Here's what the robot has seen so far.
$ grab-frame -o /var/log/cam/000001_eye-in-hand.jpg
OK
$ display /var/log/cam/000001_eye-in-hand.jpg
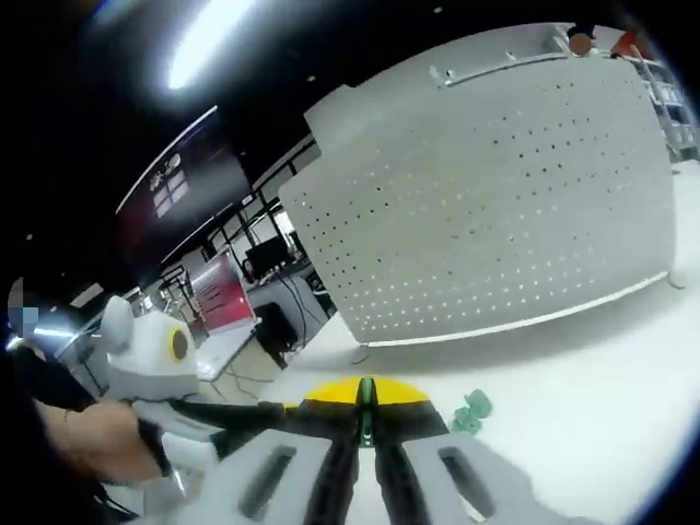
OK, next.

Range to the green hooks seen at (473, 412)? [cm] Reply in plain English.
Somewhere near 21.8 cm.

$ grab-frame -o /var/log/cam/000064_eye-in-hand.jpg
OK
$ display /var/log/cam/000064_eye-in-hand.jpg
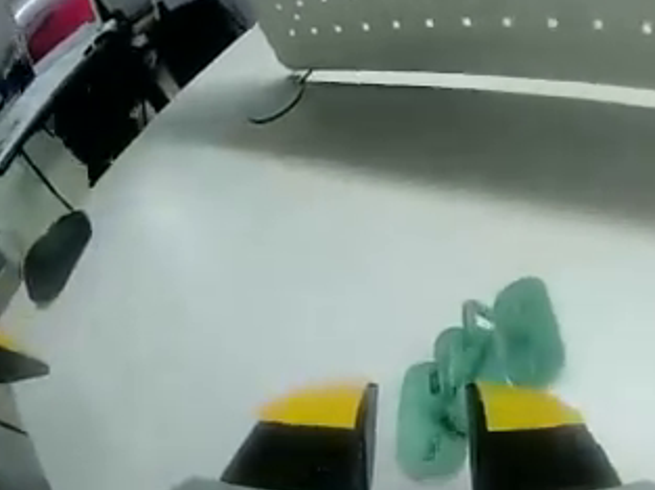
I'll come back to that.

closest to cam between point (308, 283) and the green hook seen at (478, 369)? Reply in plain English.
That would be the green hook seen at (478, 369).

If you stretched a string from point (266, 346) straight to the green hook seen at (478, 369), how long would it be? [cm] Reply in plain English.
I get 10.6 cm.

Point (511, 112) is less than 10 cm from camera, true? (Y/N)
N

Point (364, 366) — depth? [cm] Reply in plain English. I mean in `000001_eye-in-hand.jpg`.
Roughly 42.6 cm.

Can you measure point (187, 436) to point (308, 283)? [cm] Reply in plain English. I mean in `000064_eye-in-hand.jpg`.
Somewhere around 10.4 cm.

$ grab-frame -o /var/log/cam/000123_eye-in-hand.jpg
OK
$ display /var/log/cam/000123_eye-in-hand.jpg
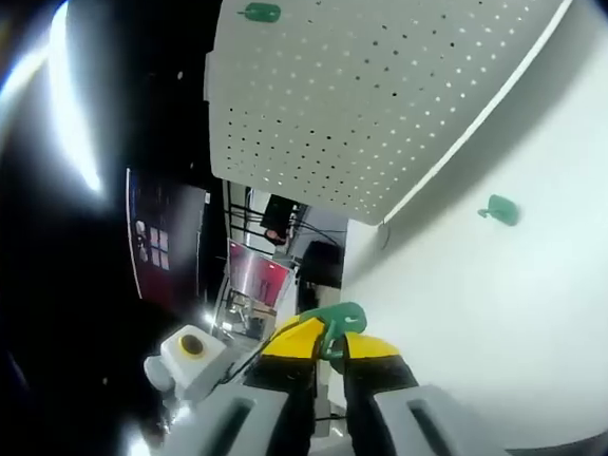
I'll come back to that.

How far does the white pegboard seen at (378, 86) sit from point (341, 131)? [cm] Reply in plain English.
Around 8.8 cm, point to point.

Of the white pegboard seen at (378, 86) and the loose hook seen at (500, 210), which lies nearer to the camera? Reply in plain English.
The loose hook sits closer.

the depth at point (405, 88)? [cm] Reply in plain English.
Estimated at 21.5 cm.

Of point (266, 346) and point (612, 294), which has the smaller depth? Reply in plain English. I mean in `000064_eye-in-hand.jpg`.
Looks like point (612, 294).

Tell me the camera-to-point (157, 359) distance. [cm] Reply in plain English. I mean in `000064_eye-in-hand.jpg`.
Depth: 24.6 cm.

